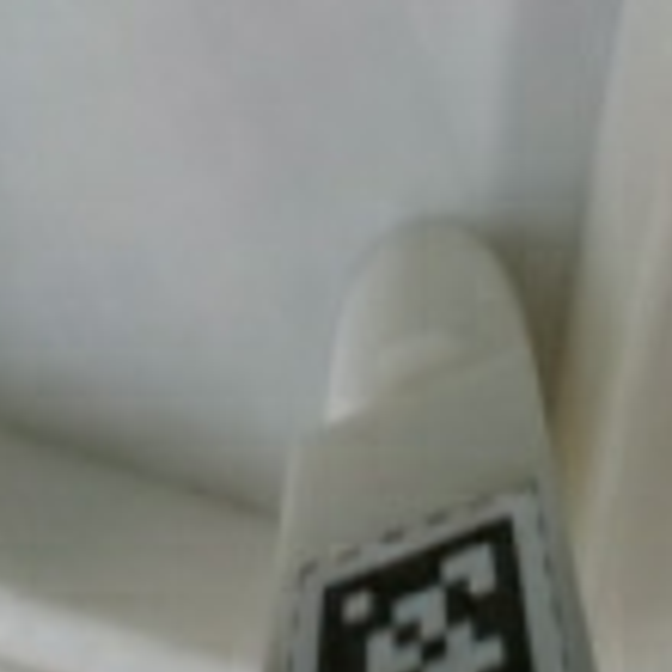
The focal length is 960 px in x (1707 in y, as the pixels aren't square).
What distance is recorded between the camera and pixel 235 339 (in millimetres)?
159

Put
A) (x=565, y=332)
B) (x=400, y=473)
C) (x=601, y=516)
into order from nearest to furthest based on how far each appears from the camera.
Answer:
(x=400, y=473) < (x=601, y=516) < (x=565, y=332)

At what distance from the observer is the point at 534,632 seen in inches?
3.19

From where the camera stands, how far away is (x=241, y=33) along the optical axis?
149 mm

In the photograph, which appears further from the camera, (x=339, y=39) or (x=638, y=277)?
(x=339, y=39)

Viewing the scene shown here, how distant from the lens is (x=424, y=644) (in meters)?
0.092

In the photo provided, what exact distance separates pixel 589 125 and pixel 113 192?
7.5cm

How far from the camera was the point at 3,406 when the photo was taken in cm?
16.5

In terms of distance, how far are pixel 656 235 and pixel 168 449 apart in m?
0.083

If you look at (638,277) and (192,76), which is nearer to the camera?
(638,277)

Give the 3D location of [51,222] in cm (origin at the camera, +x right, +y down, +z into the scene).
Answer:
(-4.4, -1.0, 15.7)

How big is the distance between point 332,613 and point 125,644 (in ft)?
0.181

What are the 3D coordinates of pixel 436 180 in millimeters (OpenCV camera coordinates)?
(16, -14, 151)

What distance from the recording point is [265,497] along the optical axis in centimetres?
16.5

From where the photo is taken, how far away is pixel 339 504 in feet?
0.364

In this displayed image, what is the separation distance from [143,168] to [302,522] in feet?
0.188

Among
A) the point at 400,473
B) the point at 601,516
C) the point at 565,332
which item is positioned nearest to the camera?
the point at 400,473

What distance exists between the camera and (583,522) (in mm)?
133

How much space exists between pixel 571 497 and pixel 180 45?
0.070 meters

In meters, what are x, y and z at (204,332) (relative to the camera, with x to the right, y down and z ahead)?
(-0.021, 0.000, 0.159)

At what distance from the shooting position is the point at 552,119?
0.483 ft

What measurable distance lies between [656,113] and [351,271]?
53 millimetres

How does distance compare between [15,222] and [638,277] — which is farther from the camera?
[15,222]
